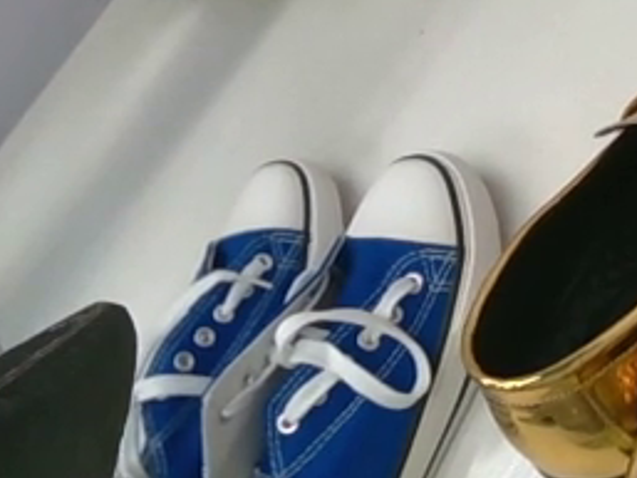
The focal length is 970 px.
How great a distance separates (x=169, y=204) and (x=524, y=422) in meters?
0.403

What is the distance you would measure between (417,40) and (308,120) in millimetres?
86

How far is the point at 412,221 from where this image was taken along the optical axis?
1.473 ft

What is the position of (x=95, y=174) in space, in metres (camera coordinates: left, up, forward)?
(0.168, 0.050, 0.759)

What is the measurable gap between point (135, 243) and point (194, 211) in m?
0.056

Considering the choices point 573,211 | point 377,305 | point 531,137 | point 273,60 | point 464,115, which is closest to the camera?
point 573,211

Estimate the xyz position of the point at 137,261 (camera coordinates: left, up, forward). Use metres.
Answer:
(0.119, -0.014, 0.665)

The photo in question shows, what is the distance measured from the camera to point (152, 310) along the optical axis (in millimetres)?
625

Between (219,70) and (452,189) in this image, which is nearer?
(452,189)

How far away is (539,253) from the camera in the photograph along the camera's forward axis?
339 millimetres

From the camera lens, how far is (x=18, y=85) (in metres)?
0.954

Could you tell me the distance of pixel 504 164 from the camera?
483mm

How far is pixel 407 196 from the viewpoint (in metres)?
0.457

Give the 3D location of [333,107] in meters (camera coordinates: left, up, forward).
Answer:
(-0.010, 0.081, 0.599)

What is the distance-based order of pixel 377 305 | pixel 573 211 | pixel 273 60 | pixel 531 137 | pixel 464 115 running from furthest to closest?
pixel 273 60 → pixel 464 115 → pixel 531 137 → pixel 377 305 → pixel 573 211

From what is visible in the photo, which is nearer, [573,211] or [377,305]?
[573,211]

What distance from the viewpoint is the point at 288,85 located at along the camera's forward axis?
64.3 cm

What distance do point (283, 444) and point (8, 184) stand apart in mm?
520

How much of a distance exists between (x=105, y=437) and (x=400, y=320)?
0.299 m

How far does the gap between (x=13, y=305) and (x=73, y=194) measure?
0.308ft

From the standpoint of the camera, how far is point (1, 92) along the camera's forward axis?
0.951 meters

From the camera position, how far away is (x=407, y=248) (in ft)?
1.452
